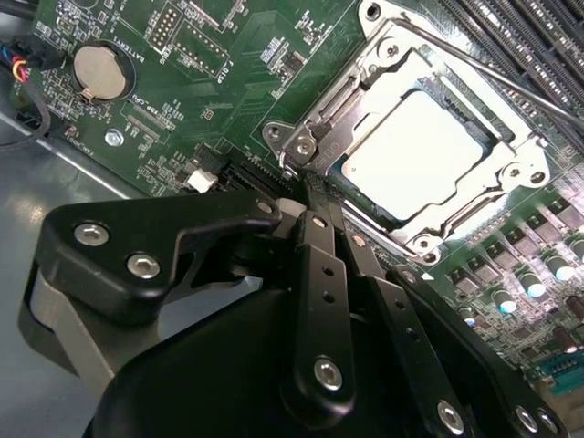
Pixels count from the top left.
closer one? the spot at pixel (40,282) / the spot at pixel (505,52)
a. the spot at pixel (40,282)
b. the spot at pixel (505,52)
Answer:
a
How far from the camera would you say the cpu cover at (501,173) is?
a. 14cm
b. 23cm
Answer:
a
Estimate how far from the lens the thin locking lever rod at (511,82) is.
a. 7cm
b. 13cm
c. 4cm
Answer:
b
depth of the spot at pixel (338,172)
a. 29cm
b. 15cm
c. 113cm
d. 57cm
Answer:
b
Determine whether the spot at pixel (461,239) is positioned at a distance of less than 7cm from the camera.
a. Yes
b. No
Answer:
b
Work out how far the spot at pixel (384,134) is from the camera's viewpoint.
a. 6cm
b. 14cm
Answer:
b
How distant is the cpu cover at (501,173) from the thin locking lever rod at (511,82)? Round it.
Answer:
3cm.
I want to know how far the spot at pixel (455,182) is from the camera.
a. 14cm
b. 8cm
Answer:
a
